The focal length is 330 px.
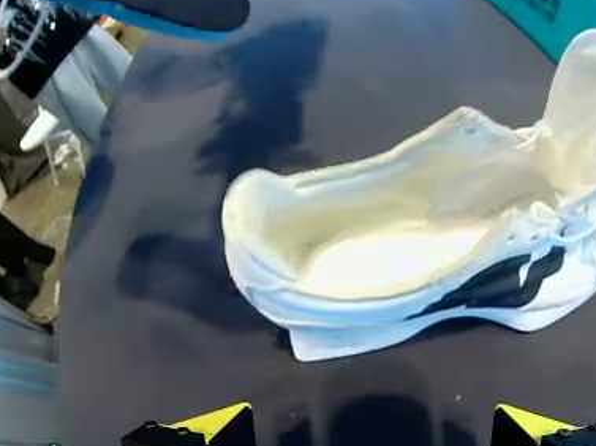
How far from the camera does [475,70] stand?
12.60 inches

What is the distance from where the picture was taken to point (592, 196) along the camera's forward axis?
8.9 cm

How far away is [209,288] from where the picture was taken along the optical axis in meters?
0.249

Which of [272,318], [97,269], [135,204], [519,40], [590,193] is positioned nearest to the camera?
[590,193]

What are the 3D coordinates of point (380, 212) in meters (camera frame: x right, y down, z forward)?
(0.049, -0.007, 0.195)

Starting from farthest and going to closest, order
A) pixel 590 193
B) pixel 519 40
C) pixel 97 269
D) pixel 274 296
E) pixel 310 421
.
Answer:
pixel 519 40 > pixel 97 269 > pixel 310 421 > pixel 274 296 > pixel 590 193

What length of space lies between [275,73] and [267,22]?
172 mm

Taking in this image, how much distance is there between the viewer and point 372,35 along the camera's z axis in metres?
0.388

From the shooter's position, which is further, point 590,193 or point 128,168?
point 128,168

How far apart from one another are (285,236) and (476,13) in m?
0.497

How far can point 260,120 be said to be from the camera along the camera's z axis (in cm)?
33.3

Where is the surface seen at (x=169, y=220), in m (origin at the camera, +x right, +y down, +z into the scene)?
(-0.119, -0.006, 0.294)

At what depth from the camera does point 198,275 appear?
257 mm

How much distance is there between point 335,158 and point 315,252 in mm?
109

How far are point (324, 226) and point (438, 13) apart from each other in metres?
0.435

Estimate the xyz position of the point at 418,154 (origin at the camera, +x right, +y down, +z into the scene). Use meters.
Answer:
(0.057, -0.036, 0.155)

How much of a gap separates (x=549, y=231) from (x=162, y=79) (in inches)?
20.19

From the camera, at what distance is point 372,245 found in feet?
0.663

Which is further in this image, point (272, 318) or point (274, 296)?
point (272, 318)

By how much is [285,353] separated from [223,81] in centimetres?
33.7

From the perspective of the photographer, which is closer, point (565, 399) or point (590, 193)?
point (590, 193)

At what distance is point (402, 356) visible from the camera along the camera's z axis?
0.628 ft

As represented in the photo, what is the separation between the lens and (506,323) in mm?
179
